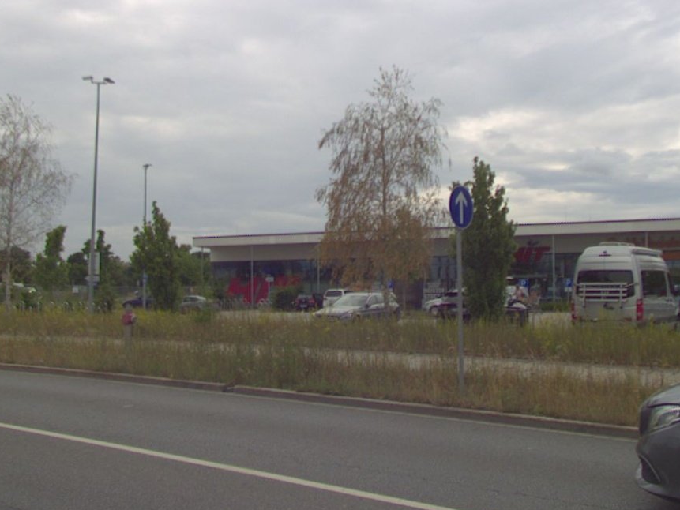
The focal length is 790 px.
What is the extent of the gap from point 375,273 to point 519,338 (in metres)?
3.78

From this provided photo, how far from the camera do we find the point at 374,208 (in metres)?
18.1

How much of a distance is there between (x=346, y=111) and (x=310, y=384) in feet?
30.5

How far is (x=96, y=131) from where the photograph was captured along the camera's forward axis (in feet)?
109

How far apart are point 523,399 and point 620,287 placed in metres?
13.5

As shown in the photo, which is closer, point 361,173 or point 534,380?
point 534,380

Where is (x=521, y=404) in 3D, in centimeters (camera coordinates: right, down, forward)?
(208, 168, 923)

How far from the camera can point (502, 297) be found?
78.1ft

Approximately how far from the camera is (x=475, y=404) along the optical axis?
934 centimetres

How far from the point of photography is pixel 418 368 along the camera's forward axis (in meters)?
13.3

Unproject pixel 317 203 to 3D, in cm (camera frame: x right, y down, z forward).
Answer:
(-58, -126, 1973)

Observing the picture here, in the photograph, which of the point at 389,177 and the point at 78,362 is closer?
the point at 78,362

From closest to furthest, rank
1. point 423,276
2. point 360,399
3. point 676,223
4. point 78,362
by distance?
point 360,399 → point 78,362 → point 423,276 → point 676,223

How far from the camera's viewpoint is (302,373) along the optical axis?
11428 millimetres

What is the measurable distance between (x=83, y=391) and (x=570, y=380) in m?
7.07

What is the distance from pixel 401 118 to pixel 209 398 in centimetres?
1047

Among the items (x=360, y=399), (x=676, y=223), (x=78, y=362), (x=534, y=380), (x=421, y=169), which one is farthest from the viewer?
(x=676, y=223)

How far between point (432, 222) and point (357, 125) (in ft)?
9.60

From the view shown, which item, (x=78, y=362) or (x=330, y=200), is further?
(x=330, y=200)

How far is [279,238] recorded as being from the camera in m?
68.3

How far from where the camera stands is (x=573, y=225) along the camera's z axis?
196ft

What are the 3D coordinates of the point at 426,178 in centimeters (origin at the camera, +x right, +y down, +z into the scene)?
(203, -177, 1908)

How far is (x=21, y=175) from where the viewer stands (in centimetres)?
2738
